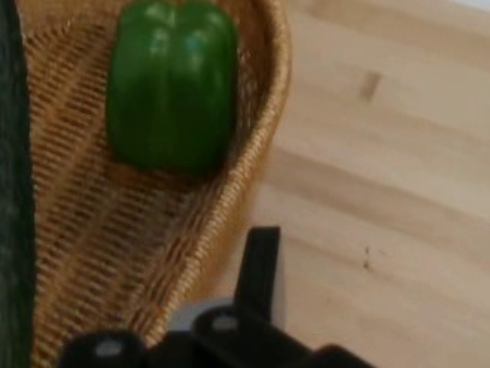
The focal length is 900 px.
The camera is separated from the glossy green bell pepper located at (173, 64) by 44.2 centimeters.
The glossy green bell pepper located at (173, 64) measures 6.5 centimeters across.
